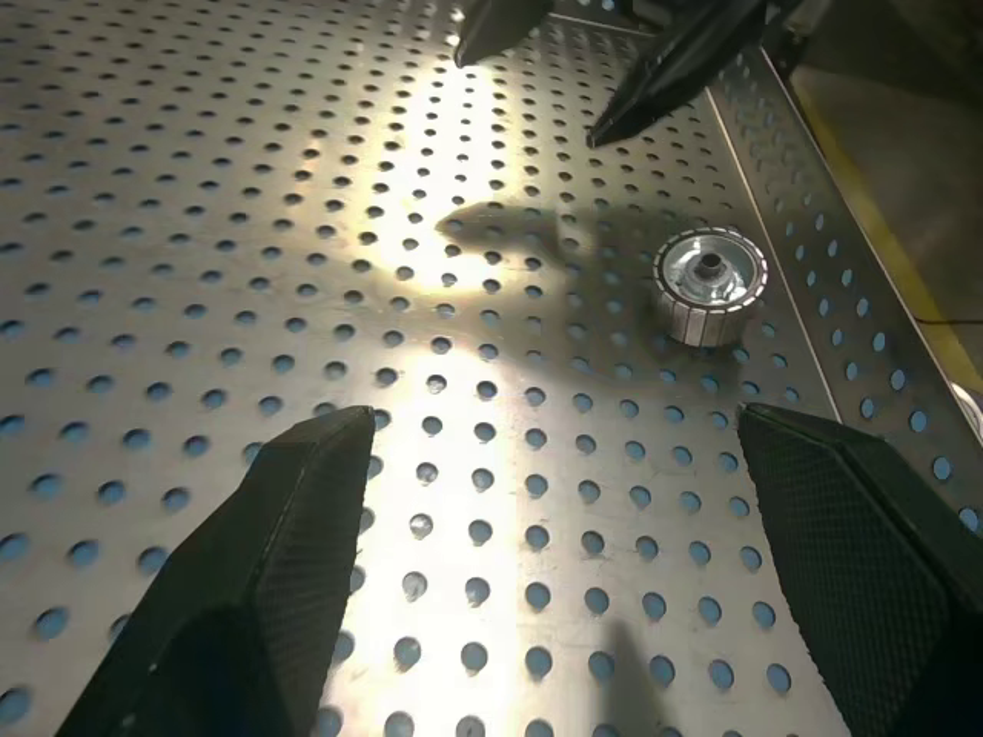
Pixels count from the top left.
Measured from the camera, the metal roller is 0.196 metres away.
The width of the metal roller is 0.035 metres.
